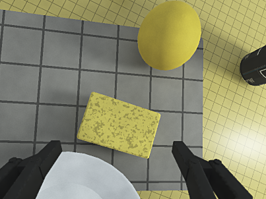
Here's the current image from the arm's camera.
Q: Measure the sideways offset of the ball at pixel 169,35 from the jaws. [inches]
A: Right by 2.0 inches
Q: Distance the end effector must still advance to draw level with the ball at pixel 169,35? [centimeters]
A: 6.1 centimeters
